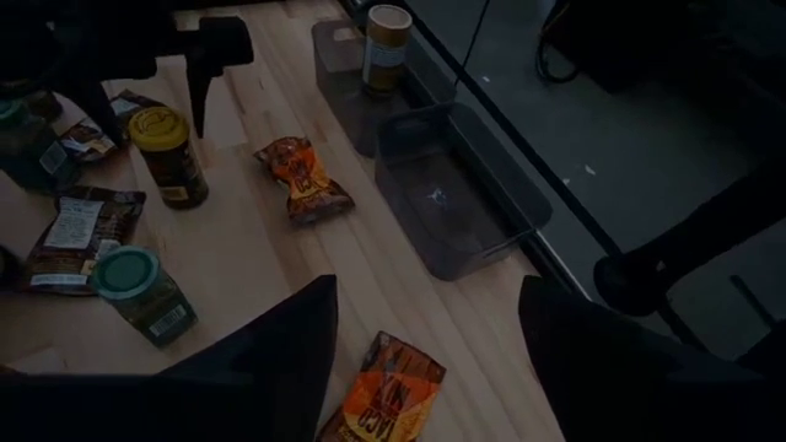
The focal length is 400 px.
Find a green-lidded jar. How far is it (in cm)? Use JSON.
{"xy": [132, 283], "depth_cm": 28.4}
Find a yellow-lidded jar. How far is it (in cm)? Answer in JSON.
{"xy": [156, 124], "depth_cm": 36.6}
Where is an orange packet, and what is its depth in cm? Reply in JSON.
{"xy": [383, 411], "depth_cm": 35.7}
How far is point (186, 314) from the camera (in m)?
0.355
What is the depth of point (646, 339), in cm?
7.0
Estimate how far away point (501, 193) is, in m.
0.495
